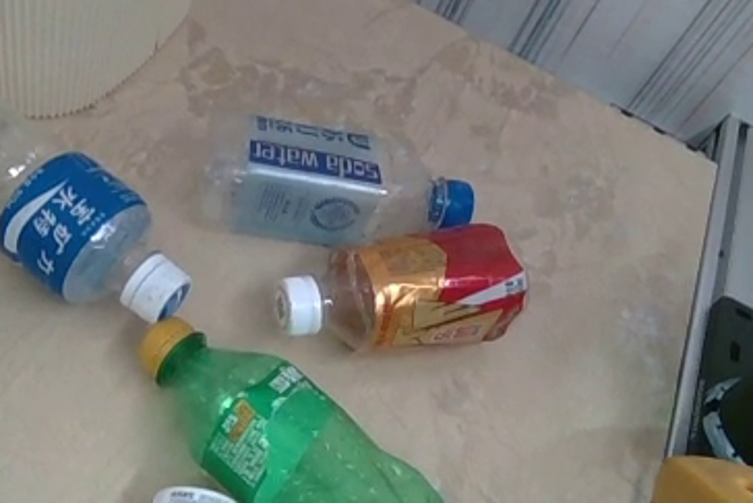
Which side should the blue cap located at (452, 197) be moved toward, right or left in this photo, to come in line with the gripper? Return JSON.
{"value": "left"}

To drag the green bottle across to the blue cap located at (452, 197), does it go up or down in the image? Return JSON.
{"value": "up"}

Seen in the photo, is the green bottle positioned left or right of the blue cap located at (452, 197)? Return JSON.
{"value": "left"}

